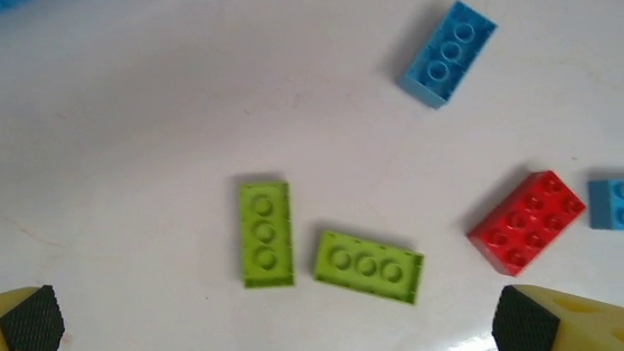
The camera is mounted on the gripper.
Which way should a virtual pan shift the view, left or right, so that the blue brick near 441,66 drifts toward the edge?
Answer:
Left.
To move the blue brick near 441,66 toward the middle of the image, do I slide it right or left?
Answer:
Left.
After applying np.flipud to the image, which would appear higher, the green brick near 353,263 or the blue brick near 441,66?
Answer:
The green brick.
